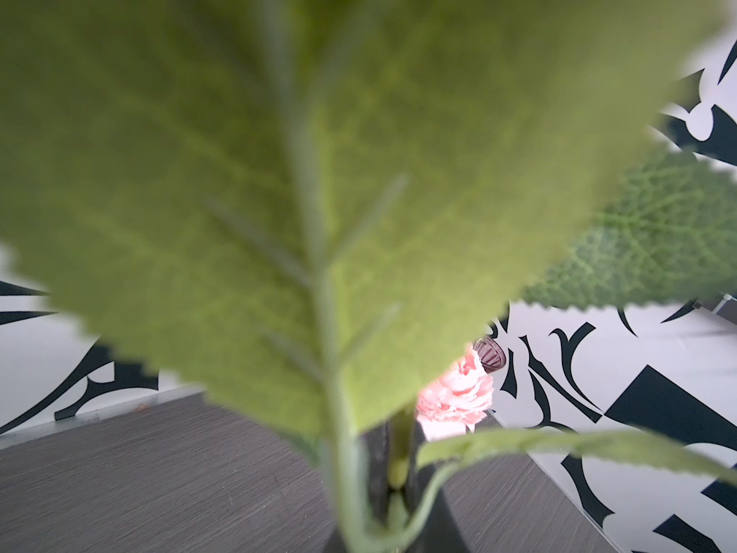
How far is the point at (x=55, y=340) from me, looking through this camera? Roughly is fine. Answer in a sentence.
The distance from the camera to the point at (x=55, y=340) comes out to 444 millimetres.
The point at (x=126, y=536) — depth? Roughly is fine. Answer in a sentence.
The distance from the camera to the point at (x=126, y=536) is 401 millimetres.
What is the depth value of the point at (x=622, y=414)? Roughly is fine. Answer in a sentence.
The distance from the camera to the point at (x=622, y=414) comes out to 590 millimetres.
